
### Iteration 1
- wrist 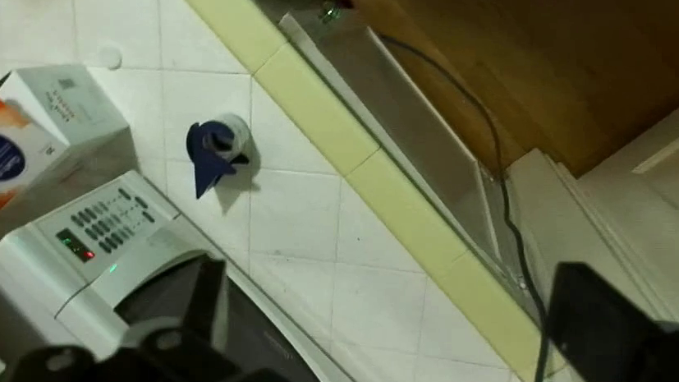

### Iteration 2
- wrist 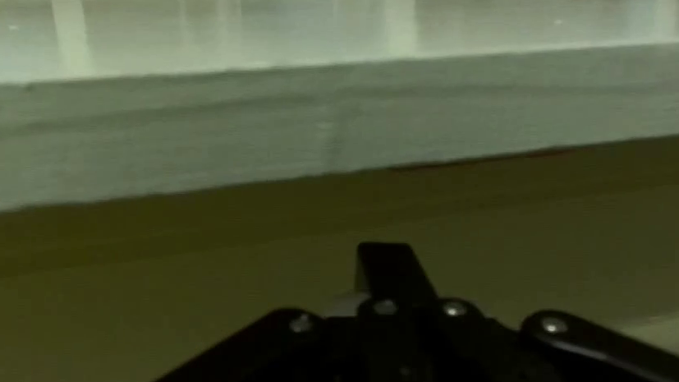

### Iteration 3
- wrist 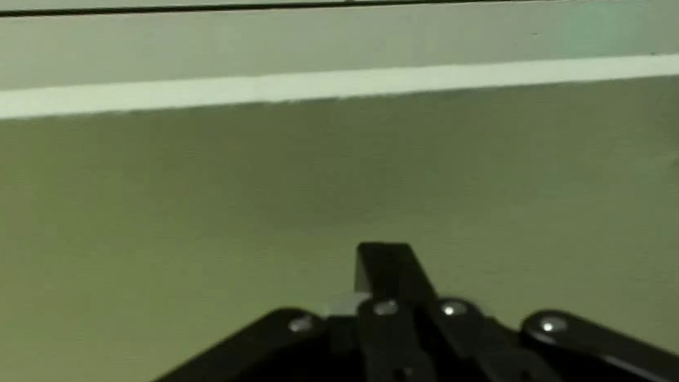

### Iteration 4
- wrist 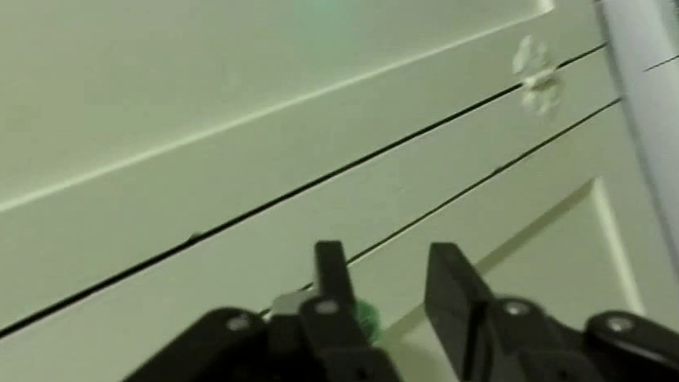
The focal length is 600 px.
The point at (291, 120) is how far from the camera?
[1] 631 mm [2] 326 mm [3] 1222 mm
2
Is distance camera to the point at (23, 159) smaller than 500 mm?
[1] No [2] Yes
2
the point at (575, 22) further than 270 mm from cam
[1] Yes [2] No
1
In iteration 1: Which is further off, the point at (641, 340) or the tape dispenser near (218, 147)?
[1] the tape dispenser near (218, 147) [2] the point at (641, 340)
1
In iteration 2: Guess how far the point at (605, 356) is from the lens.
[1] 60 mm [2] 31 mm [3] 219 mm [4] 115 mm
4
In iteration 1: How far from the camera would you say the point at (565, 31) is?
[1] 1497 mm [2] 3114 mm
1
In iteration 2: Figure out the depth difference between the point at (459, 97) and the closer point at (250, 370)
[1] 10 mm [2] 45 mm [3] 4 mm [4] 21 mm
4
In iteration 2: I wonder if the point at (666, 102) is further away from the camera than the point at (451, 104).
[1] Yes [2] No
1
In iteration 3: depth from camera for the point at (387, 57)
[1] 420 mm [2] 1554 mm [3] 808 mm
1
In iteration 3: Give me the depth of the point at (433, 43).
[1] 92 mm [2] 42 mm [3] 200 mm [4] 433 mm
4
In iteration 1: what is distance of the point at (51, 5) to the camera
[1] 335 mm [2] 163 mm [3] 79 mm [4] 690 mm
4
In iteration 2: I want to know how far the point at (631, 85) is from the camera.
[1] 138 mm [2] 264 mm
1
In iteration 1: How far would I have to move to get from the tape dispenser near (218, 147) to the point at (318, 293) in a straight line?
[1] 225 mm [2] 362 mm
1
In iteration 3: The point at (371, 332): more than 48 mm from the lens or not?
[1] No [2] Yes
2
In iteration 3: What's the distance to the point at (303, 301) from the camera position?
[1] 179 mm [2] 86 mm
1
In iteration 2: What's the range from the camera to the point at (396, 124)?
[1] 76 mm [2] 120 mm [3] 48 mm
2
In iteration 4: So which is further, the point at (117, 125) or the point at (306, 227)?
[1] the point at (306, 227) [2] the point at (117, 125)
1
